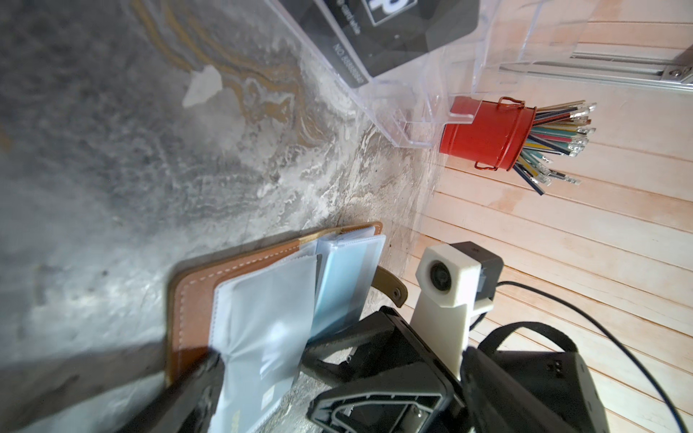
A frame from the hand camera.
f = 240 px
In a straight line, how far is the black VIP credit card at (393, 30) from the fingertips?
Options: 4.7 in | 2.7 in
4.7 in
